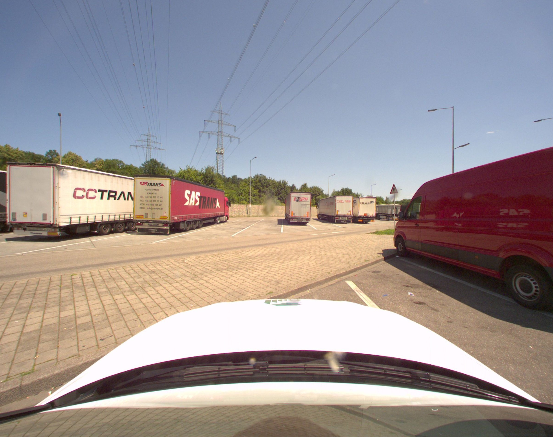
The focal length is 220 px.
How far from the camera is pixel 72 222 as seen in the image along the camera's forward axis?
1251cm

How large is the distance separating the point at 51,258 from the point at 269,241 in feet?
28.4

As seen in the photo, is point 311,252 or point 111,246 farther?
point 111,246

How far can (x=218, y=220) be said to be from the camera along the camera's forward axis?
86.7 ft

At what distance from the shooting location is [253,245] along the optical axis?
1067 cm

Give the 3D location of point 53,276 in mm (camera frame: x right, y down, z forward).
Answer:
(-4892, 1245, 5005)

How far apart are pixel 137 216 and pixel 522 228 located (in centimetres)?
1782

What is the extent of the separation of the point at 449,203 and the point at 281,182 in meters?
57.0

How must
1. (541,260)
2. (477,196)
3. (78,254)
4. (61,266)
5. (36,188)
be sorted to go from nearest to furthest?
(541,260)
(477,196)
(61,266)
(78,254)
(36,188)

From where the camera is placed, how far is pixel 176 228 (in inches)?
663

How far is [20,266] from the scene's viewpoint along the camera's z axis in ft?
22.5

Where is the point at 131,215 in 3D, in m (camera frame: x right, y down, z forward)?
(-11.07, -0.24, 17.19)

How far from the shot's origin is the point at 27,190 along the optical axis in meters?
11.6

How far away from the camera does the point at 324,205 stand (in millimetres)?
40222

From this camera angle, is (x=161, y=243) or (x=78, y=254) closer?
(x=78, y=254)

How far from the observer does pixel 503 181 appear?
4009 millimetres

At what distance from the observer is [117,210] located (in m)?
15.8

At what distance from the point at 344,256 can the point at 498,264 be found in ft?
13.2

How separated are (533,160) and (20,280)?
31.5 feet

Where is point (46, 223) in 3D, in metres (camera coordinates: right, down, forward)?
(-11.81, 0.26, 11.67)

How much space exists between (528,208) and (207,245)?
10.5 m

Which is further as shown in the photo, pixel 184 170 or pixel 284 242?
pixel 184 170

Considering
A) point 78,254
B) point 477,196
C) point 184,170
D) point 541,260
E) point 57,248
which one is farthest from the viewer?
point 184,170
